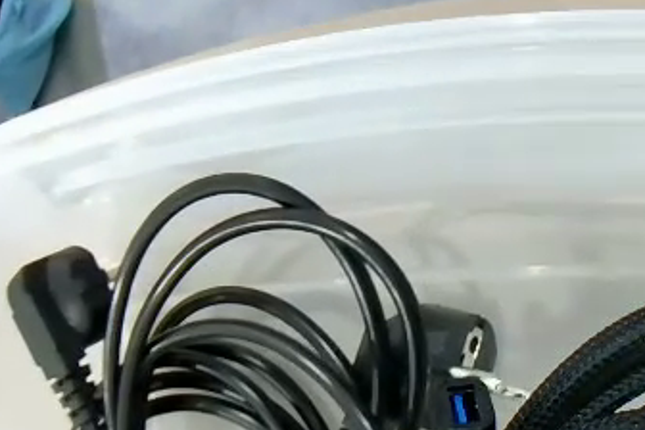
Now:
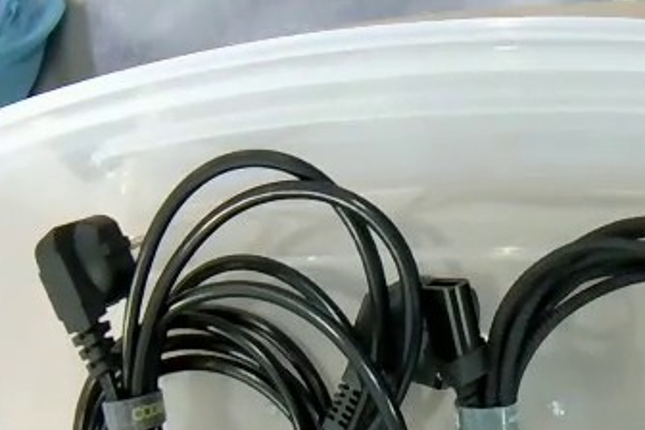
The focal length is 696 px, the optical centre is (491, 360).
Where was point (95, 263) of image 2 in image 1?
[70, 302]
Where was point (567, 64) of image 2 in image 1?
[585, 66]
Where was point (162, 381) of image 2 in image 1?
[150, 424]
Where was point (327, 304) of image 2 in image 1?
[322, 340]
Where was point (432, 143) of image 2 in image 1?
[432, 156]
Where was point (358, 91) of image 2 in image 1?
[334, 107]
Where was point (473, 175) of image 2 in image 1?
[483, 188]
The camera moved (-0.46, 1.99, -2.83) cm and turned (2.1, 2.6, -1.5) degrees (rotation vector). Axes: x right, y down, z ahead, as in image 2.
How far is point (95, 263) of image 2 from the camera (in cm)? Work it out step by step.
Match in image 1: (70, 302)
Lens distortion: too large to triangulate
Estimated depth ≈ 22.8 cm
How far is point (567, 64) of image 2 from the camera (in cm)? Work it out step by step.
Match in image 1: (585, 66)
Lens distortion: too large to triangulate
Estimated depth ≈ 16.1 cm
